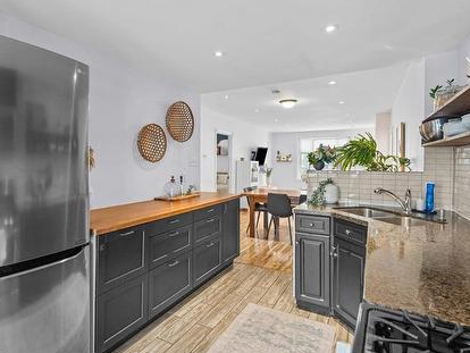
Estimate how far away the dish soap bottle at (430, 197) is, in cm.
250.2
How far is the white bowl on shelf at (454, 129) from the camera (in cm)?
169.7
